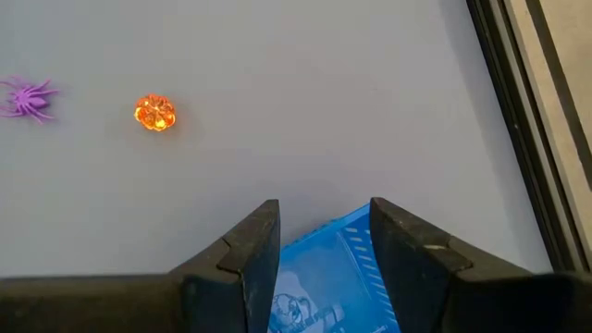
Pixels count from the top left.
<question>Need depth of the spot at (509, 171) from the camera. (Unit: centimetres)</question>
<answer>That's 24.5 centimetres.</answer>
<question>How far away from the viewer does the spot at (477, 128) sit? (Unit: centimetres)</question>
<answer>The depth is 24.2 centimetres.</answer>
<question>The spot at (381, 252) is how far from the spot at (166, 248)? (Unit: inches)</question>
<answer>Straight line: 5.9 inches.</answer>
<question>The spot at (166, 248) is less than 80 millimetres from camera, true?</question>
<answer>no</answer>
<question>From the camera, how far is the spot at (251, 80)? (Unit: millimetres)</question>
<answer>Approximately 209 millimetres.</answer>
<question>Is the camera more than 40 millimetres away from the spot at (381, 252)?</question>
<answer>yes</answer>
